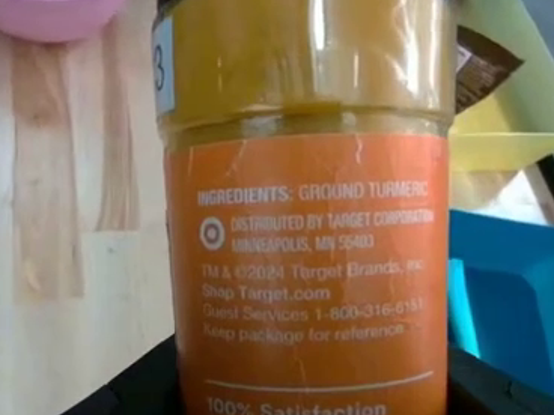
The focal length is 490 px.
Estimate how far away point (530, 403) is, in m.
0.070
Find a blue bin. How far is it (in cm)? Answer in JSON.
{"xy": [538, 319], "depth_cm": 41.8}
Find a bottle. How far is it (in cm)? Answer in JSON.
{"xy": [304, 78], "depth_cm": 6.1}
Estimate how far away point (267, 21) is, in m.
0.060
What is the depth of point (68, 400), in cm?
29.9
